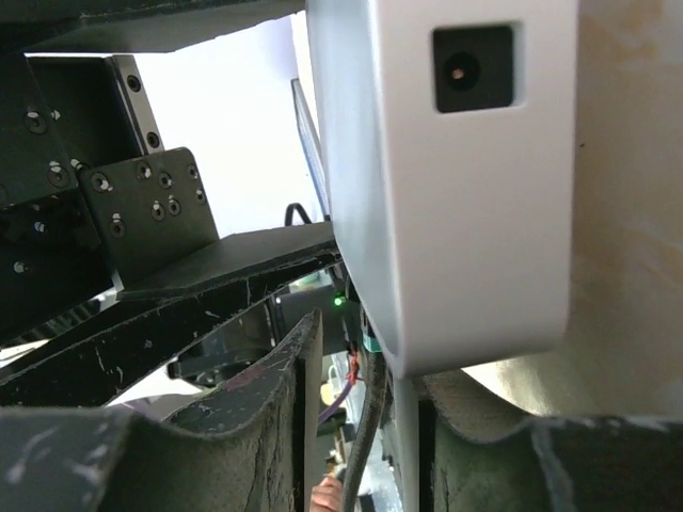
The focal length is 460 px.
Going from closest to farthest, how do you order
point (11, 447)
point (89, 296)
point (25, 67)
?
point (11, 447)
point (25, 67)
point (89, 296)

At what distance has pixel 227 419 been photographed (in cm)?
6.9

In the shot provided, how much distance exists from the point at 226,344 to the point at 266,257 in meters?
0.24

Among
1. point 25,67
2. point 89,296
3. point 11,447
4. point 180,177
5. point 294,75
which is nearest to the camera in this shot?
point 11,447

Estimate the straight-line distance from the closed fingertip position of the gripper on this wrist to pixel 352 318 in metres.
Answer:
0.26

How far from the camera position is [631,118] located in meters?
0.06

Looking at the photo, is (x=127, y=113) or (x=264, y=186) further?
(x=264, y=186)

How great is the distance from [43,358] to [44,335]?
0.03 m

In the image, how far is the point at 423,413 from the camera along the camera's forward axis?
2.99 inches

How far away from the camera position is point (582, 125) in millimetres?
72

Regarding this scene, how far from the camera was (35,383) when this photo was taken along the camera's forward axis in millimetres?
112

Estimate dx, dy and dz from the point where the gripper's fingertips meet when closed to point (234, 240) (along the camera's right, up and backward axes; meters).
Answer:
(-0.046, 0.027, -0.030)

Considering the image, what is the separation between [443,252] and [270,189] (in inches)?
26.14

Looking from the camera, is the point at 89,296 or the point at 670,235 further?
the point at 89,296

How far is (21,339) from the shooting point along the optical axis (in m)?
0.14

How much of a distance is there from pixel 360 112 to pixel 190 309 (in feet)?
0.30

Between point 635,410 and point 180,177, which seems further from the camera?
point 180,177

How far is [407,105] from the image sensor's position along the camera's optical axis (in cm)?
5.2

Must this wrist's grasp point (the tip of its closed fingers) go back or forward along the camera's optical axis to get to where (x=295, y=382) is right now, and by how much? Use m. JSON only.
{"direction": "back", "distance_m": 0.056}

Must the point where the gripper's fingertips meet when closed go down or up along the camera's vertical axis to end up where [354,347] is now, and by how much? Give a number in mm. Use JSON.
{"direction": "down", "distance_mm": 61}

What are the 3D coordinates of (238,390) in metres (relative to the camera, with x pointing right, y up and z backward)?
(-0.019, -0.025, -0.087)

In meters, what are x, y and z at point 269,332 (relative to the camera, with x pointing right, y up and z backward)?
(-0.060, -0.064, -0.390)

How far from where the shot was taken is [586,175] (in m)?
0.07

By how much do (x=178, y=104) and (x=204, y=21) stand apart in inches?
18.73

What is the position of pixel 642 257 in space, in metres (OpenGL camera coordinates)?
(0.044, 0.000, -0.065)

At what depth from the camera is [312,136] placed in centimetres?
49.9

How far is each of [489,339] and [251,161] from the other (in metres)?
0.63
